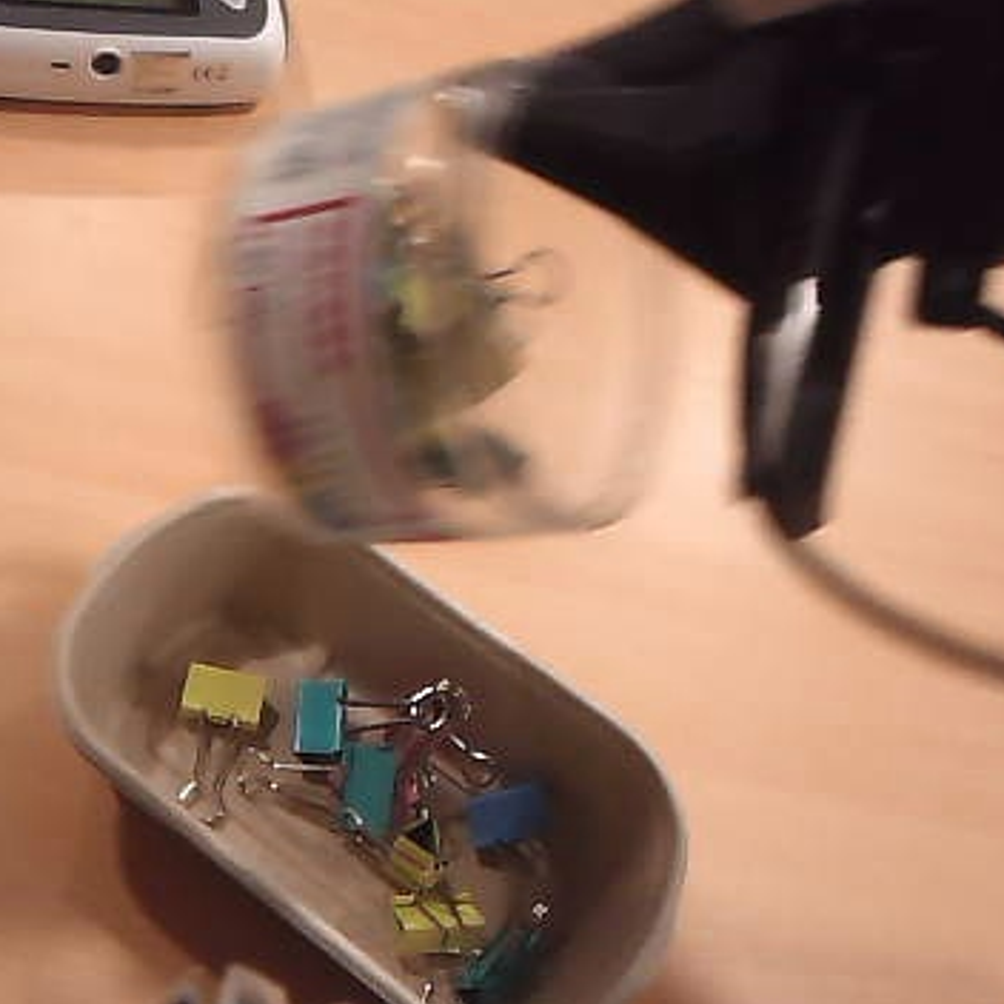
Whats the length of the beige paper tray 18.8 cm
